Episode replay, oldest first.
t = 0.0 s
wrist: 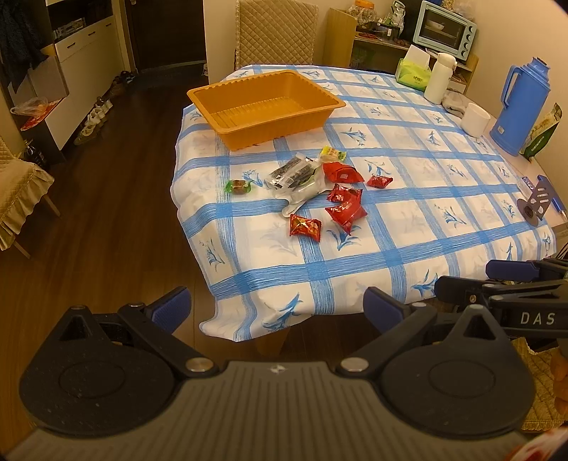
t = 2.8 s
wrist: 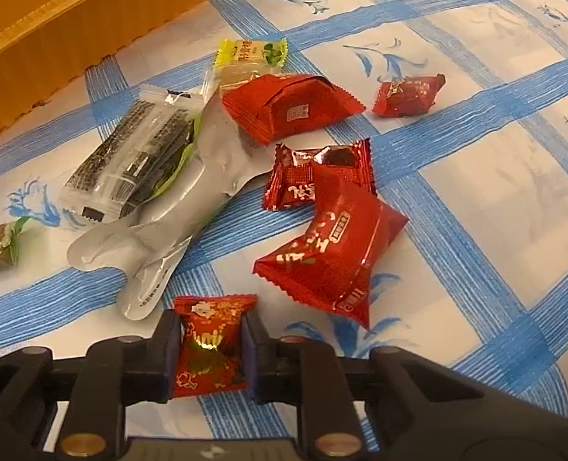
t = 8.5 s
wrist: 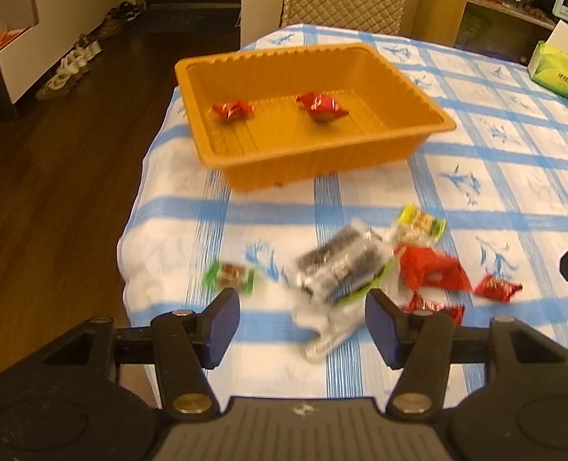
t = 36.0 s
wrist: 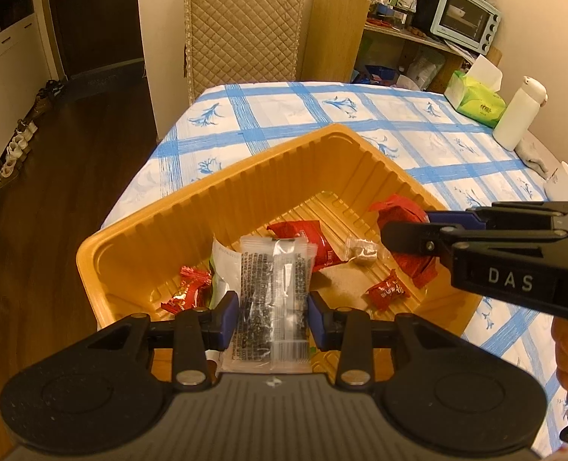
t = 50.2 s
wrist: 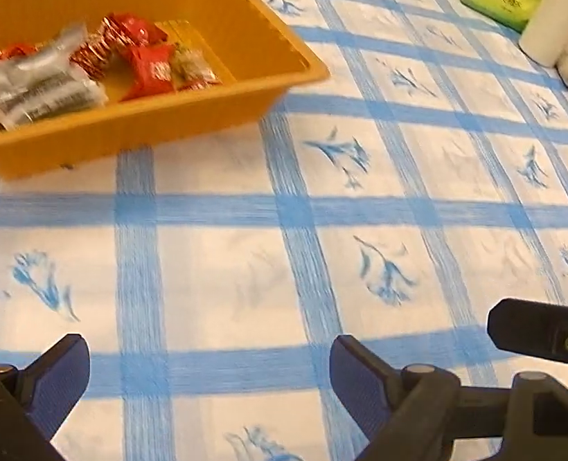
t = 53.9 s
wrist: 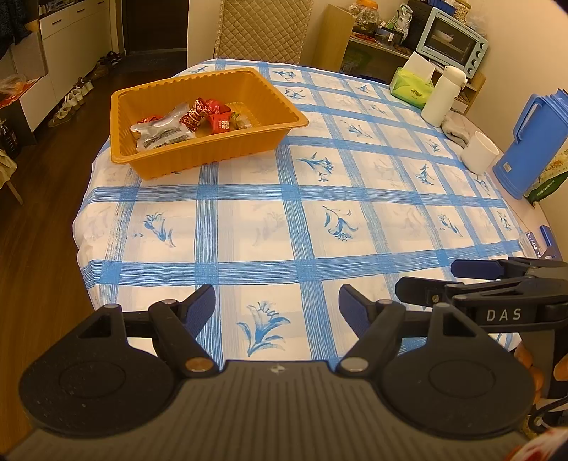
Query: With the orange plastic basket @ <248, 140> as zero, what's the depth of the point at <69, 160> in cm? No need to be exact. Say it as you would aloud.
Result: ninety-one centimetres
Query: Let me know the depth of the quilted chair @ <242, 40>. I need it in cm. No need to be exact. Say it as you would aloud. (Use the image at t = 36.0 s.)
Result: eighty-four centimetres
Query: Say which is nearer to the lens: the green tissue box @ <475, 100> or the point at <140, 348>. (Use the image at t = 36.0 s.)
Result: the point at <140, 348>
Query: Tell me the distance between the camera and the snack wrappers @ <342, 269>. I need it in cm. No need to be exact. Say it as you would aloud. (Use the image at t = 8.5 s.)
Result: thirty centimetres
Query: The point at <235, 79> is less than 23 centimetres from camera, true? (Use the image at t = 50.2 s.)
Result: nope
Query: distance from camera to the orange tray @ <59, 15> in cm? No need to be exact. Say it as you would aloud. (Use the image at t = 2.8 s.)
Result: twenty centimetres
